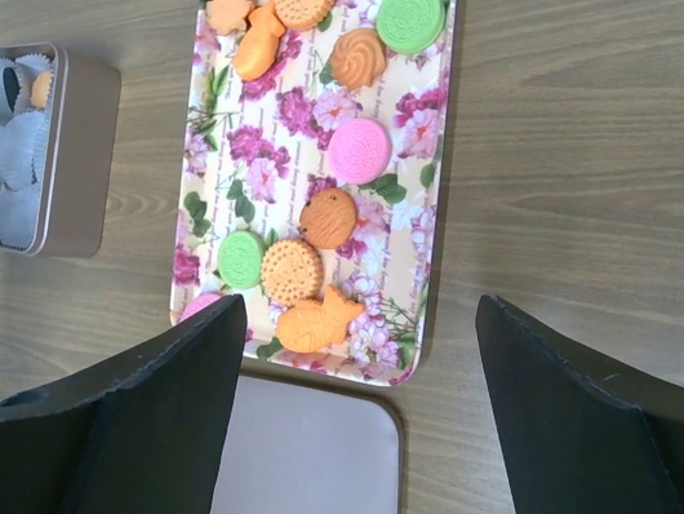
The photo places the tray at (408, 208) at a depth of 32 centimeters.
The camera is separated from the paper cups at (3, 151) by 51 centimeters.
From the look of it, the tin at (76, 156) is 44 centimeters from the camera.
